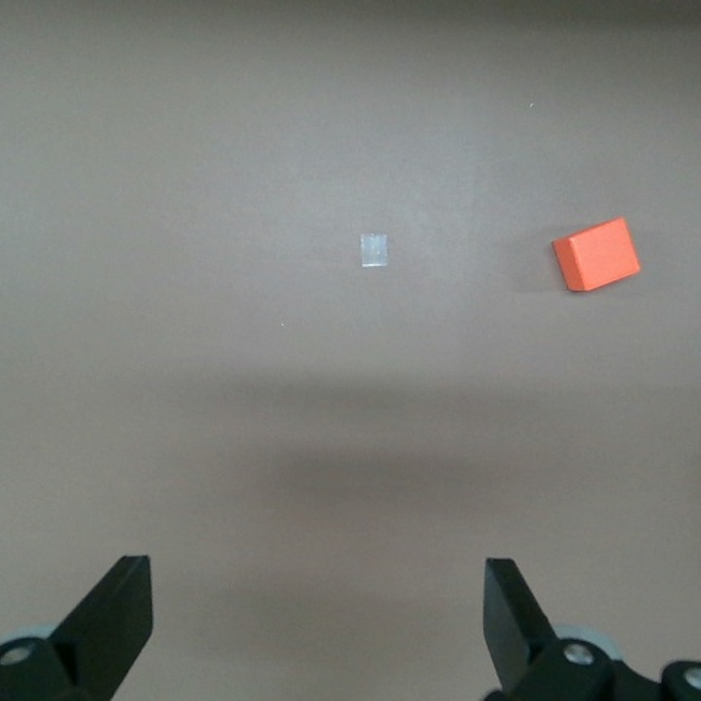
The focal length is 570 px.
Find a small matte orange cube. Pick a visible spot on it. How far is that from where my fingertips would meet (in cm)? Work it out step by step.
Where the fingertips would meet: pixel (319, 570), depth ≈ 16.4 cm
Small matte orange cube: pixel (599, 254), depth ≈ 48.2 cm
Forward = object depth - fingertip depth = 48.2 - 16.4 = 31.8 cm
Right of the fingertips ≈ 21.9 cm
Down from the fingertips ≈ -14.9 cm
Straight-line distance = √(forward² + right² + down²) = √(31.8² + 21.9² + (-14.9)²) = 41.4 cm
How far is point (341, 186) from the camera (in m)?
0.533
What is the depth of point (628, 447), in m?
0.549
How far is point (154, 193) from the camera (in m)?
0.542
